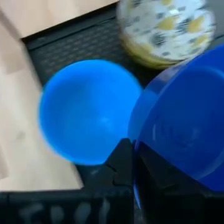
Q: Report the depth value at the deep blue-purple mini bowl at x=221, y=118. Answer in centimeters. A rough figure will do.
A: 14 cm
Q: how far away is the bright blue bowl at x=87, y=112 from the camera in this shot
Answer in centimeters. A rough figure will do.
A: 28 cm
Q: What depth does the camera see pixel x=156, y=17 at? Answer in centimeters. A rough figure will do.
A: 29 cm
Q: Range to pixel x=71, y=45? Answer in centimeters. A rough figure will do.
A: 30 cm
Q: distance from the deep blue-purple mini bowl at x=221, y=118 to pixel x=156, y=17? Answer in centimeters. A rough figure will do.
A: 20 cm
